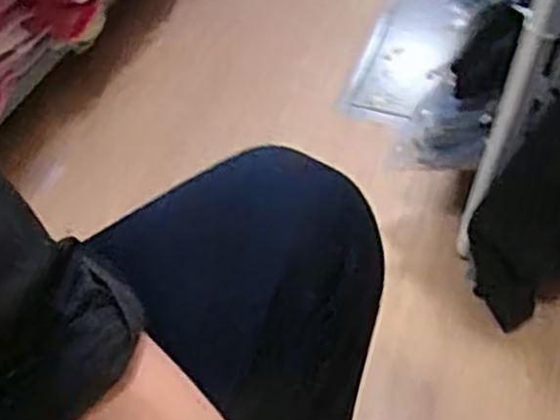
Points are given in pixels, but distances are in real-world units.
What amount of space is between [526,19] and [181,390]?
53.8cm

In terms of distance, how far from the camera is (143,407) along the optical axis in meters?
0.31

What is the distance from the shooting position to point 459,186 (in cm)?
91.5

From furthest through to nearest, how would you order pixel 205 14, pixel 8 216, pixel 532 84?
pixel 205 14
pixel 532 84
pixel 8 216

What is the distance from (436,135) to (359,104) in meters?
0.35

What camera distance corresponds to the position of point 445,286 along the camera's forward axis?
98.7 centimetres

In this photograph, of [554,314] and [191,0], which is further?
[191,0]

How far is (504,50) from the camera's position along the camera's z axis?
75.6cm

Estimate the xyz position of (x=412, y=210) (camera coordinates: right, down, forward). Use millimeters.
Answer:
(167, 0, 982)

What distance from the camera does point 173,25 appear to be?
1522 mm

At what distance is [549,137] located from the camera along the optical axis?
0.80 m

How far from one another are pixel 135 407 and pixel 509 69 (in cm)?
57.8

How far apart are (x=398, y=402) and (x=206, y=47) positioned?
927mm

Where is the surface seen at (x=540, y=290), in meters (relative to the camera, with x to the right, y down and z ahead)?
(0.303, 0.095, 0.909)

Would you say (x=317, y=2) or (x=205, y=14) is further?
(x=205, y=14)

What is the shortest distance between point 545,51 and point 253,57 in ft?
2.79

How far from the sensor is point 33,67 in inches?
42.75

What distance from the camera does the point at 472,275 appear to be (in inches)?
37.83

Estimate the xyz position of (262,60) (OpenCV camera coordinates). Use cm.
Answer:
(-3.5, -28.9, 149.3)

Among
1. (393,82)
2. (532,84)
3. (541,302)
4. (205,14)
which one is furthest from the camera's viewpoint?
(205,14)

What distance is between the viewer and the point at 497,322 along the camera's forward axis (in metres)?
0.96

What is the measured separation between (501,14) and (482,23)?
3.5 cm
